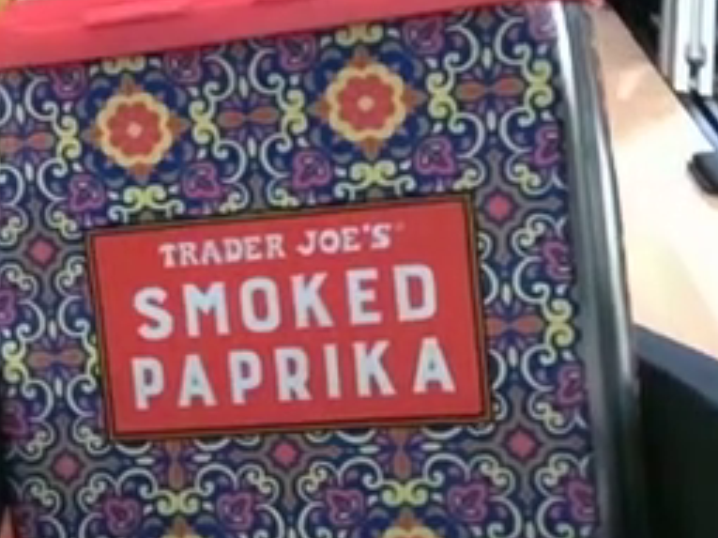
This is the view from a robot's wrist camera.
The depth at the tin at (328, 350) is 8.5 centimetres.
The direct distance between the surface at (508, 257) and the tin at (328, 350) works out to 1.8 centimetres.
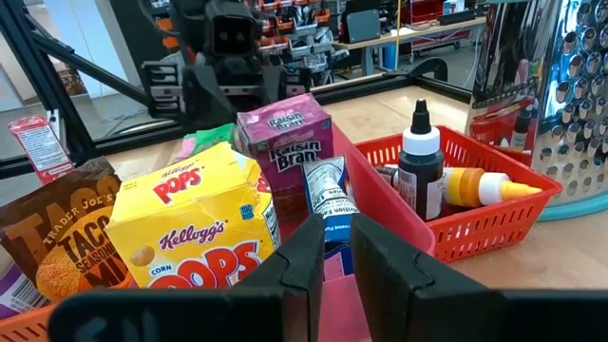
The depth at the blue-white packet at (327, 194) is 19.9 centimetres.
The direct distance between the blue-white packet at (327, 194) and the surface at (142, 324) works out to 16.6 centimetres.
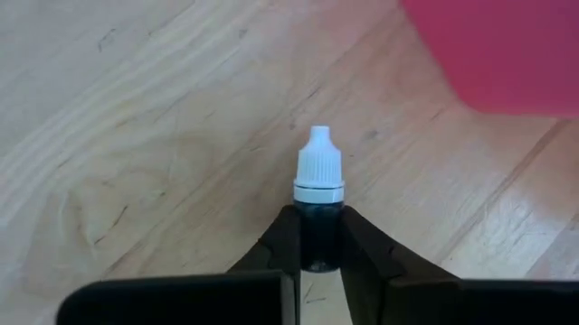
The depth at the surface at (399, 226) is 12.2 centimetres.
The direct distance between the worktop at (137, 135) and the tiny bottle at (318, 207) works out to 6.4 centimetres.
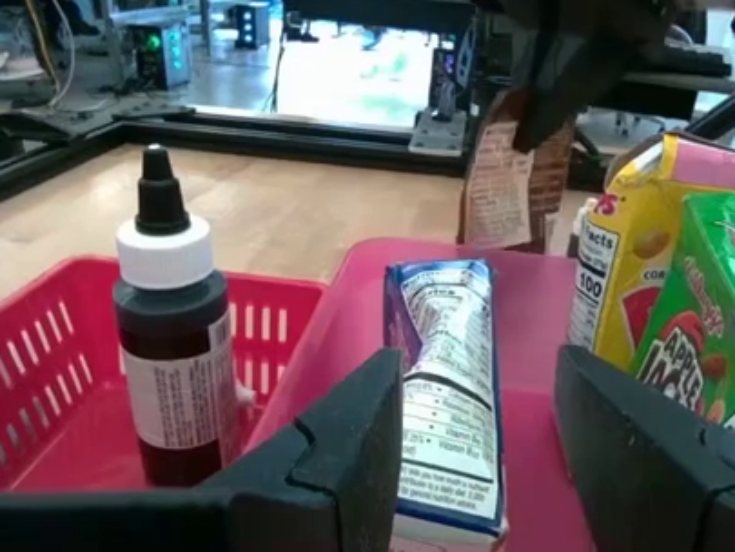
The depth at the blue-white box at (440, 407) is 14.0 centimetres.
The direct distance between the surface at (367, 8) and the blue-white box at (440, 407) works out to 95.3 centimetres.
